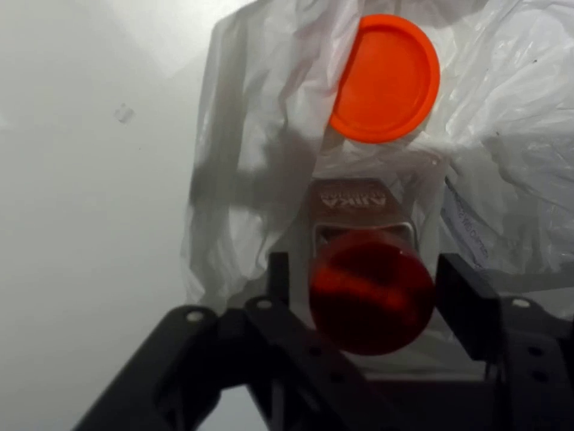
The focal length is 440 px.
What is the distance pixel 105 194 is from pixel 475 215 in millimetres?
211

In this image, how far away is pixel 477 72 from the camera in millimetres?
223

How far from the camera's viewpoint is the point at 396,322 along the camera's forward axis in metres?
0.150

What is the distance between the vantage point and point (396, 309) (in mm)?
149

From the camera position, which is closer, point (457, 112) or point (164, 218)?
point (457, 112)

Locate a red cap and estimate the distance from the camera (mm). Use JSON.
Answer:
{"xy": [372, 299], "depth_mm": 149}

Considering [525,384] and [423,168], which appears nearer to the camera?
[525,384]

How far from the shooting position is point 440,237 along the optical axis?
0.805 feet

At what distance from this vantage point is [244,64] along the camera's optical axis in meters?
0.143

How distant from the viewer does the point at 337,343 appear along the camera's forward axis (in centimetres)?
15.4

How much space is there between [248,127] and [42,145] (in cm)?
16.0

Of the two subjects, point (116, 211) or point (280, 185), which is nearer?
point (280, 185)

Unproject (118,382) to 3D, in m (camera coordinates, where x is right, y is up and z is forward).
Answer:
(-0.035, -0.035, 0.092)

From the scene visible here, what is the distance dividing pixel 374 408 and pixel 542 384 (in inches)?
1.40

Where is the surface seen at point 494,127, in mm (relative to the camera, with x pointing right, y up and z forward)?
(108, 46, 229)

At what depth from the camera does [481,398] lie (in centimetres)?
9.0

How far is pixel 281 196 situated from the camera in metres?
0.167

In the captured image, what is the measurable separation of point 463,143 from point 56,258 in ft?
0.814
